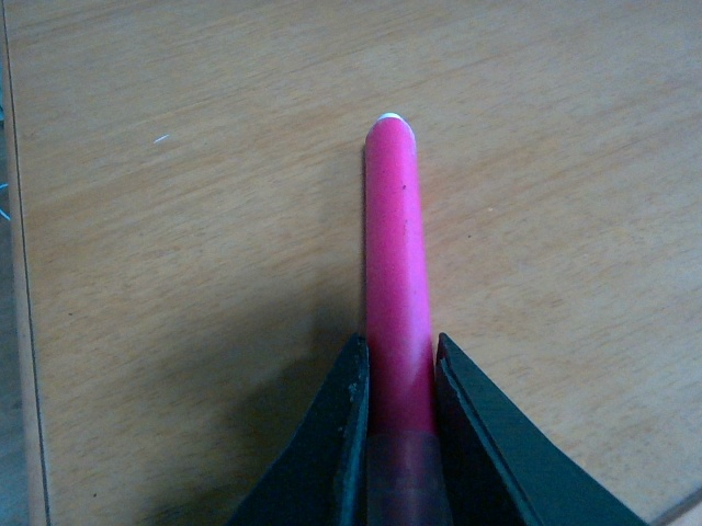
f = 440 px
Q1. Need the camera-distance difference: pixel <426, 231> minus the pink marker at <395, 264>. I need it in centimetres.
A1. Close to 2.5 cm.

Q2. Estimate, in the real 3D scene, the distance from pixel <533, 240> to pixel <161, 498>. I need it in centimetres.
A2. Approximately 11.7 cm.

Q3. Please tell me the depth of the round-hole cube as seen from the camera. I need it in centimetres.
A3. The camera can't see the round-hole cube from here.

